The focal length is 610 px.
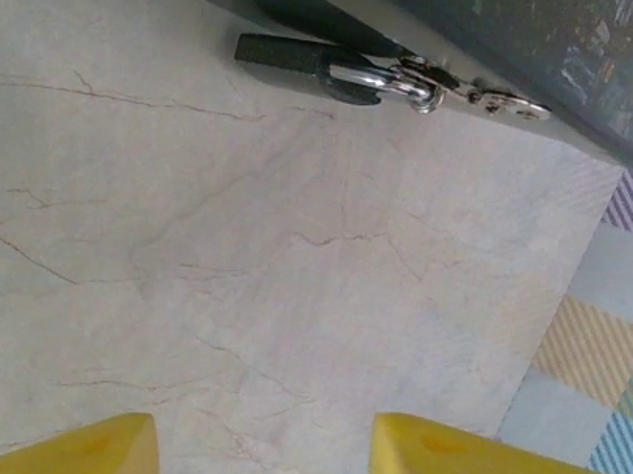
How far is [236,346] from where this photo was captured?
0.226m

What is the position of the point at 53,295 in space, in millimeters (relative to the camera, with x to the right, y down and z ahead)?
(-68, 15, 153)

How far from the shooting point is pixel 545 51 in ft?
0.369

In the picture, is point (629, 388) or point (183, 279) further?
point (629, 388)

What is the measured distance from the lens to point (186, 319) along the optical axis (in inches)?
7.82

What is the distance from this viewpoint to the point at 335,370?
0.299 m

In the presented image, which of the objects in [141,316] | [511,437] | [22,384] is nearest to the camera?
[22,384]

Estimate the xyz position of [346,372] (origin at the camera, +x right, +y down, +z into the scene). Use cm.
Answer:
(1.4, 6.7, 30.8)

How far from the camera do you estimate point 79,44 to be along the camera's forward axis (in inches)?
5.19

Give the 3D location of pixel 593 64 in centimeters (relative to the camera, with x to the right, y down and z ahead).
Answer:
(6.0, -3.8, 13.6)

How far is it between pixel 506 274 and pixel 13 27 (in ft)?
1.279

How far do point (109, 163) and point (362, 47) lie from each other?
2.71 inches

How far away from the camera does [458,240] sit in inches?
13.94

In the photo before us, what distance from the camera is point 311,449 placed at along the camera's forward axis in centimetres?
31.3

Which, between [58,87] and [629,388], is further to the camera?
[629,388]

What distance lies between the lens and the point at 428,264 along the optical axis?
33.4 cm

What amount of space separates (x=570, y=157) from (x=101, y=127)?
0.391 meters

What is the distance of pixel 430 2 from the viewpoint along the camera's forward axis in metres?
0.078

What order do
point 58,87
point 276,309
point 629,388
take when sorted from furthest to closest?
point 629,388 → point 276,309 → point 58,87

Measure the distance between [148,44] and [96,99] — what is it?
1.9cm

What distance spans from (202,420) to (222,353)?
0.029 metres

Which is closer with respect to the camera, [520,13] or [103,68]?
[520,13]

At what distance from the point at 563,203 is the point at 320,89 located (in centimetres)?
38.7
